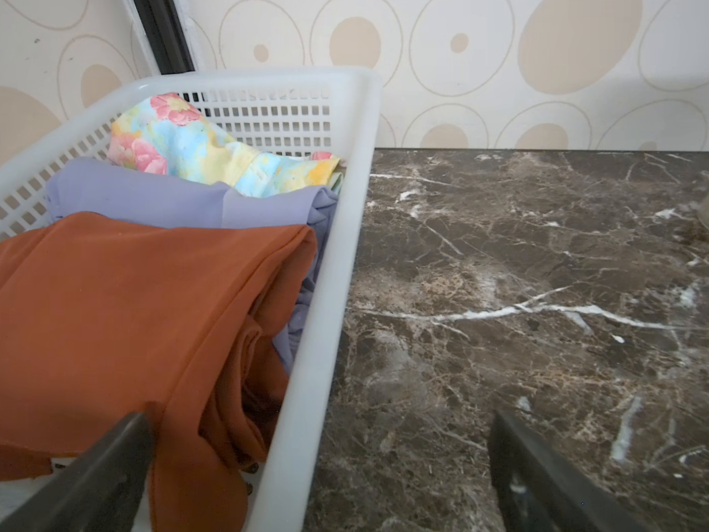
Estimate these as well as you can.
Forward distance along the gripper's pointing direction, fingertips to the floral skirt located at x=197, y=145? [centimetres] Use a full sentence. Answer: Depth-wise, along the approach, the floral skirt located at x=197, y=145 lies in front of the fingers by 22.7 cm.
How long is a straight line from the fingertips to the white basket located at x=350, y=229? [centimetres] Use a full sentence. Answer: The straight-line distance between the gripper tips and the white basket is 8.4 cm.
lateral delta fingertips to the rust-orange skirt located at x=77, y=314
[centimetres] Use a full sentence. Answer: Taken left-right from the claw, the rust-orange skirt located at x=77, y=314 is located 9.9 cm to the left.
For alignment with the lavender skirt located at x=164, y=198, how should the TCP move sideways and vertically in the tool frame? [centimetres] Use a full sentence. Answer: The sideways and vertical offset from the gripper's axis to the lavender skirt located at x=164, y=198 is 10.6 cm to the left and 0.6 cm up.
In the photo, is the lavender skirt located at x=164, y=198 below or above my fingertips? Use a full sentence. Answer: In the photo, the lavender skirt located at x=164, y=198 is above the fingertips.
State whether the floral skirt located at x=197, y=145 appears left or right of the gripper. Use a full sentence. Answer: To center on the floral skirt located at x=197, y=145, the arm must translate left.
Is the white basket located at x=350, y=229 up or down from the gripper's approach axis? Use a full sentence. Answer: To aim directly at the white basket located at x=350, y=229, the end effector must shift, in its own frame, up.
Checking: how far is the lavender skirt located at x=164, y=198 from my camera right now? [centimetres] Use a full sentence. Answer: The camera's distance to the lavender skirt located at x=164, y=198 comes out to 23.2 cm.
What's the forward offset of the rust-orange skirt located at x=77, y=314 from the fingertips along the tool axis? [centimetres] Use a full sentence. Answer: The gripper's remaining advance to be level with the rust-orange skirt located at x=77, y=314 is 4.8 cm.
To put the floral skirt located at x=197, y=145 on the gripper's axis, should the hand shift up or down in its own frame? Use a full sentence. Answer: In the gripper's own frame, pointing straight at the floral skirt located at x=197, y=145 requires the gripper to move up.
